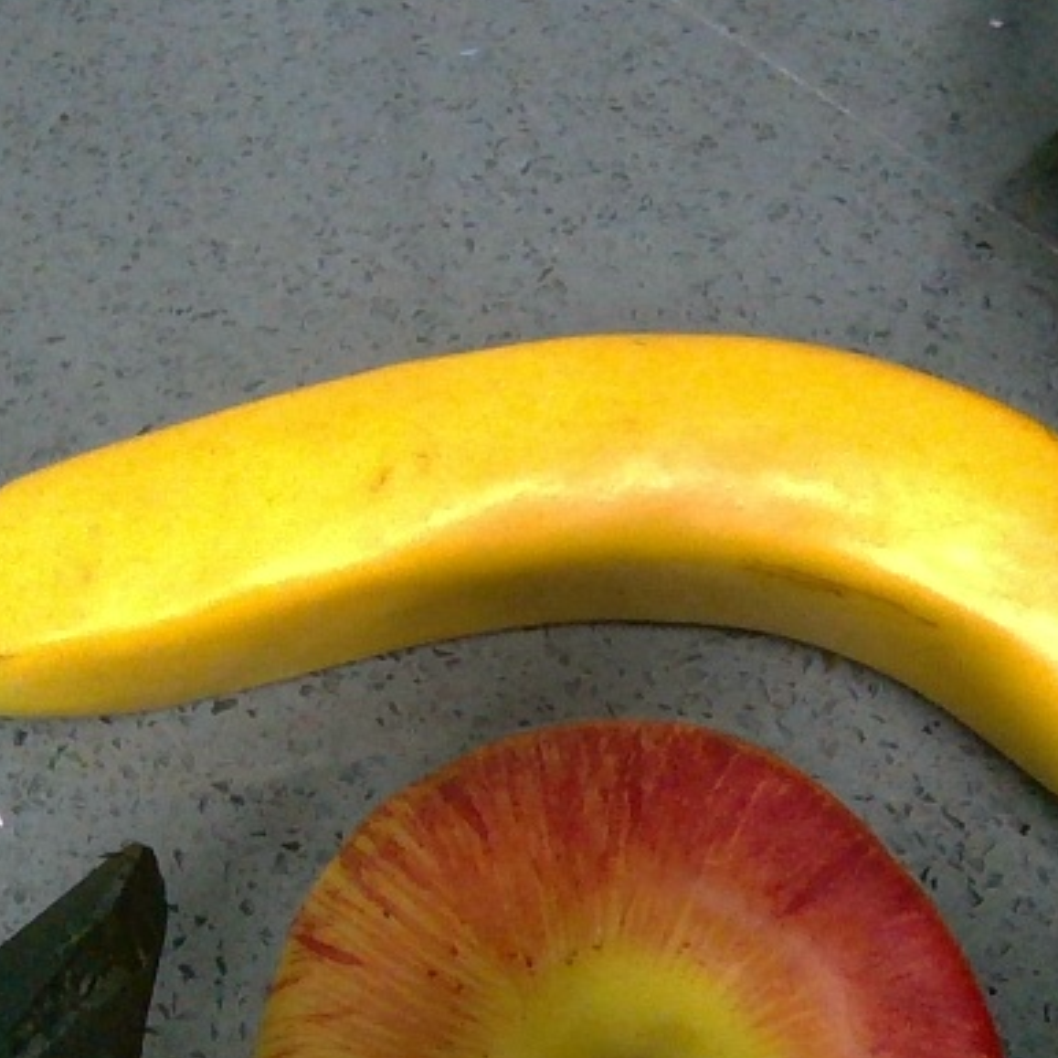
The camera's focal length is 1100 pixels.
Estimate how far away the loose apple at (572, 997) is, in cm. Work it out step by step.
True size ~ 5.6 cm
Endpoints: (269, 997), (982, 997)
Size in pixels = 982 - 269 = 713 px
Depth = focal length * true size / size in pixels = 1100 * 5.6 / 713 = 8.6 cm
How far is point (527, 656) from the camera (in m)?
0.166
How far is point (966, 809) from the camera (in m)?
0.153
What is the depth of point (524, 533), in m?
0.139
